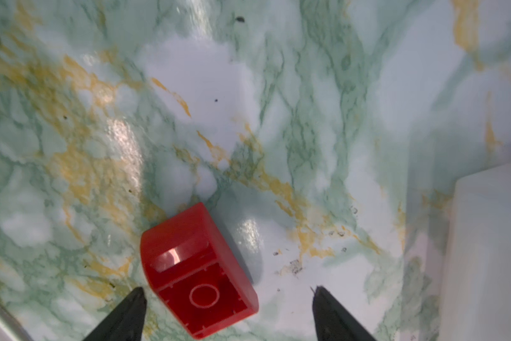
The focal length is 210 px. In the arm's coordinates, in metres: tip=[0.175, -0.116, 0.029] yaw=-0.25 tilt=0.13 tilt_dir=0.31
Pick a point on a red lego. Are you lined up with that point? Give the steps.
Red lego: pixel (196, 277)
Where the gripper would land: (224, 294)
Error right in the picture: about -0.012 m
Error up in the picture: about 0.009 m
Picture right, in the arm's axes = (cos(yaw), sin(yaw)) = (cos(-0.25), sin(-0.25)) = (0.969, -0.247)
Picture up, in the arm's axes = (-sin(yaw), cos(yaw)) = (0.247, 0.969)
Move = error right * picture right + error up * picture up = -0.012 * (0.969, -0.247) + 0.009 * (0.247, 0.969) = (-0.009, 0.012) m
Goal = tip + move = (0.175, -0.116) + (-0.009, 0.012) = (0.166, -0.104) m
Distance to move = sqrt((-0.009)^2 + 0.012^2) = 0.015 m
Lined up (within 0.02 m)? 0.015 < 0.02, so yes
